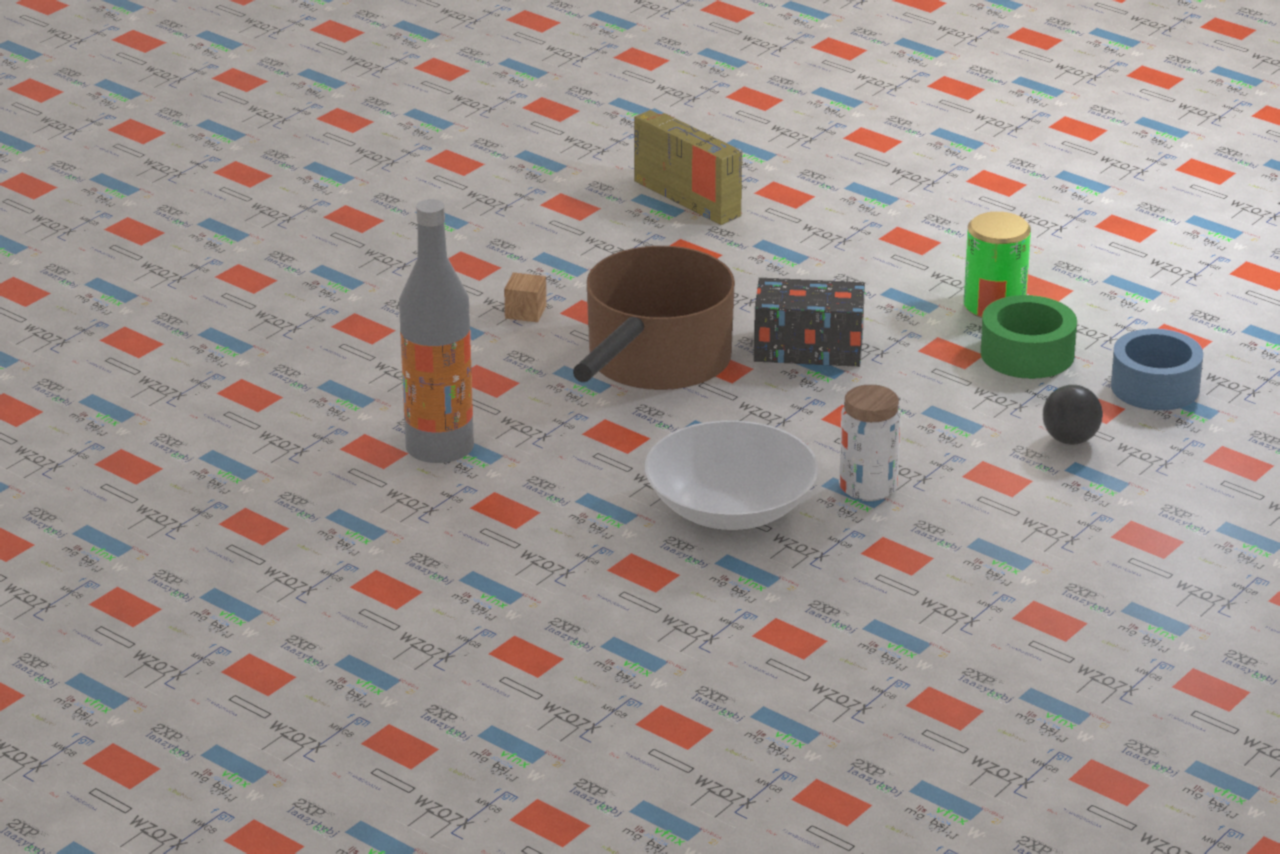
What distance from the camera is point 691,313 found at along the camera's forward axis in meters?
4.051

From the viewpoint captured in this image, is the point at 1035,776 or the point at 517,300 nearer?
the point at 1035,776

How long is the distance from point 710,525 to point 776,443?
15.7 centimetres

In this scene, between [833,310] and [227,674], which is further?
[833,310]

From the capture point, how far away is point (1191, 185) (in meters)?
4.341

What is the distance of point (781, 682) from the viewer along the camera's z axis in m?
3.452

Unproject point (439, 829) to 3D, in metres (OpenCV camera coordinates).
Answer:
(-0.189, 0.380, 3.256)

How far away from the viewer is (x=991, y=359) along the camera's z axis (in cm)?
396.0

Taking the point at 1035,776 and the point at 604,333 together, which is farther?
the point at 604,333

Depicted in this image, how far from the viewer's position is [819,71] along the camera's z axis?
4617 mm

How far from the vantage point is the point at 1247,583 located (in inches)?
141.64

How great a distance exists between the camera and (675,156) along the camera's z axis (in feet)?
14.014

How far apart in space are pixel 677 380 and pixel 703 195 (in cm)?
41.0

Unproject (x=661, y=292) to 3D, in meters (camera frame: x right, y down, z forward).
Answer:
(0.025, -0.158, 4.047)

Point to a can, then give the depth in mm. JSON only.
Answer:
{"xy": [995, 259], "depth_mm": 4010}

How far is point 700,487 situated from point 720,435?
66 millimetres

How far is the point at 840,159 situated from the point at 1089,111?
358 mm

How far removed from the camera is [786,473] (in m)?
3.741
